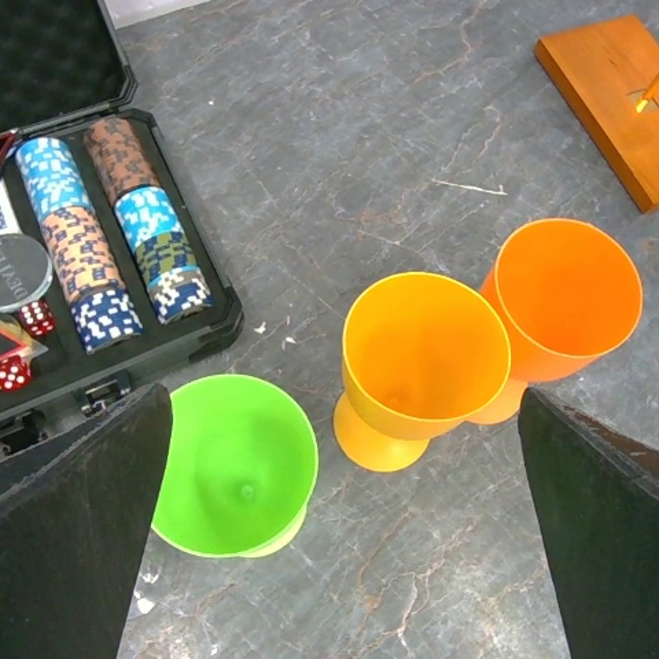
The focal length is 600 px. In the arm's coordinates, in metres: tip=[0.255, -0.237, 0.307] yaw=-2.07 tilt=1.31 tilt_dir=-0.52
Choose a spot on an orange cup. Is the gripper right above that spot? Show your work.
Orange cup: pixel (562, 284)
Going straight down, the gripper lands at: (318, 532)
Error right in the picture ≈ 0.145 m
Error up in the picture ≈ 0.134 m
Picture right, in the arm's axes = (cos(yaw), sin(yaw)) = (cos(-2.07), sin(-2.07)) = (-0.479, -0.878)
Picture up, in the arm's axes = (-sin(yaw), cos(yaw)) = (0.878, -0.479)
Move = error right · picture right + error up · picture up = 0.145 · (-0.479, -0.878) + 0.134 · (0.878, -0.479) = (0.048, -0.191) m
Target = tip + move = (0.255, -0.237) + (0.048, -0.191) = (0.303, -0.428) m
Length of the move = √(0.048² + (-0.191)²) = 0.197 m
Lined up (within 0.02 m)? 0.197 ≥ 0.02, so no
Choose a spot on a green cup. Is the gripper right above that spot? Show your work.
Green cup: pixel (242, 449)
Going straight down, the gripper lands at: (318, 532)
Error right in the picture ≈ -0.047 m
Error up in the picture ≈ 0.036 m
Picture right, in the arm's axes = (cos(yaw), sin(yaw)) = (cos(-2.07), sin(-2.07)) = (-0.479, -0.878)
Picture up, in the arm's axes = (-sin(yaw), cos(yaw)) = (0.878, -0.479)
Move = error right · picture right + error up · picture up = -0.047 · (-0.479, -0.878) + 0.036 · (0.878, -0.479) = (0.054, 0.024) m
Target = tip + move = (0.255, -0.237) + (0.054, 0.024) = (0.309, -0.213) m
Length of the move = √(0.054² + 0.024²) = 0.059 m
Lined up (within 0.02 m)? 0.059 ≥ 0.02, so no
